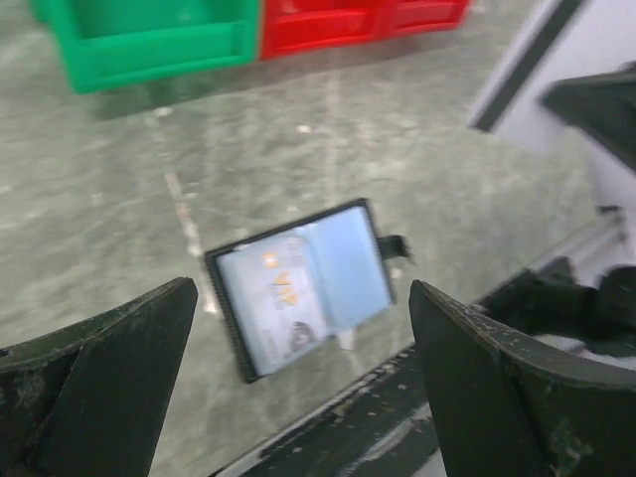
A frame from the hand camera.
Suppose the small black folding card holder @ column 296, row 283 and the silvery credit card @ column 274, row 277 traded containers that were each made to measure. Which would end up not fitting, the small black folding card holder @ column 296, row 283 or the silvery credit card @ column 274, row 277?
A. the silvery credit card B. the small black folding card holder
B
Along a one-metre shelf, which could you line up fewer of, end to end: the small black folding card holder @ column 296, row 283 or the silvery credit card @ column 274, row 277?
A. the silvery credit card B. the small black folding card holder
B
